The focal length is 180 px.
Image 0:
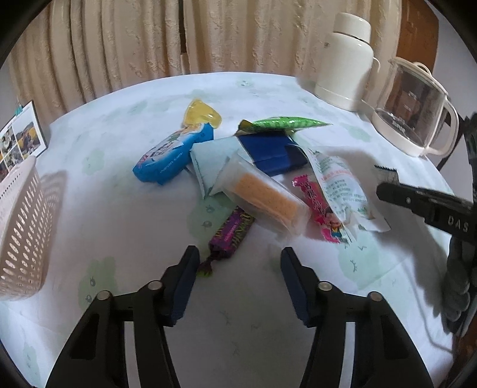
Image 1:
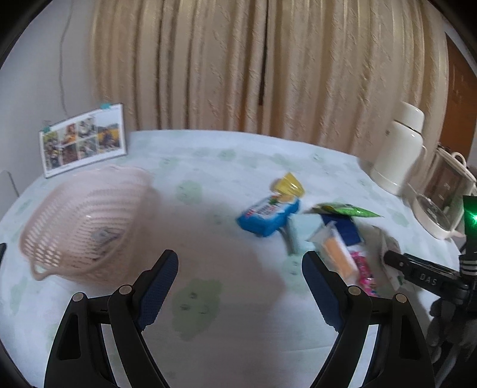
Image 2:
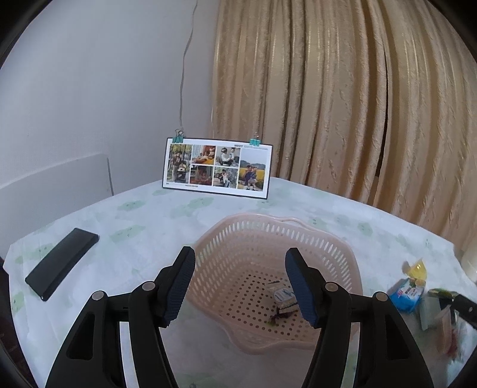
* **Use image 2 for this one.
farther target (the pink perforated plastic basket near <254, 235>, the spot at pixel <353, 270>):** pink perforated plastic basket near <254, 235>
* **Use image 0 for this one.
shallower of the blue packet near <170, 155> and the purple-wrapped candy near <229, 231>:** purple-wrapped candy
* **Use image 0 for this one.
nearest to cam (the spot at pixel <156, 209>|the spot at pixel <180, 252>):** spot at pixel <180, 252>
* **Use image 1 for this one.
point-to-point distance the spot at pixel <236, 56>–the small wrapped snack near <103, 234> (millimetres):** 813
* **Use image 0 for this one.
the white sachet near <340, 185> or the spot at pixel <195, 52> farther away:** spot at pixel <195, 52>
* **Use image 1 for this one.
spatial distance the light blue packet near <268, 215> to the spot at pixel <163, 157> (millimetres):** 293
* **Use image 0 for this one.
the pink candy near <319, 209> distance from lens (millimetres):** 137
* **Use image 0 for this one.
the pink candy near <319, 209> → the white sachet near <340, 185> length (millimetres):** 30
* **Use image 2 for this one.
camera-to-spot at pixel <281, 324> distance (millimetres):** 161
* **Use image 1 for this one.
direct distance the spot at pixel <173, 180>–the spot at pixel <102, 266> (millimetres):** 198
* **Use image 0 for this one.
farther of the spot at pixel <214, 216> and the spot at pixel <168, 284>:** spot at pixel <214, 216>
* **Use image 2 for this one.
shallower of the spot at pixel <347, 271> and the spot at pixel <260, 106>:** spot at pixel <347, 271>
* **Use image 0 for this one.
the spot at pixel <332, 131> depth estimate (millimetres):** 249
